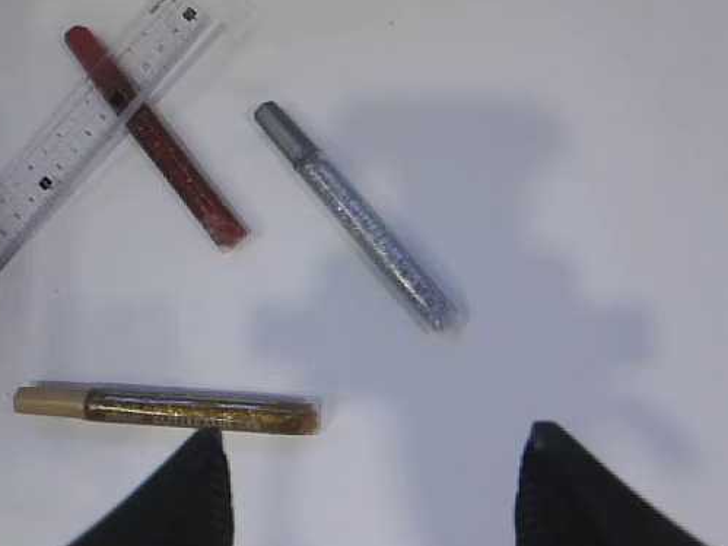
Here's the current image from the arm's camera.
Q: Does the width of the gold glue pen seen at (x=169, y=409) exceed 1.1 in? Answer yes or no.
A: No
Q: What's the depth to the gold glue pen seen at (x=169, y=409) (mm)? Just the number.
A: 300
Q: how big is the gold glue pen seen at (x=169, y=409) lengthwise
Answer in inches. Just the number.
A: 5.1
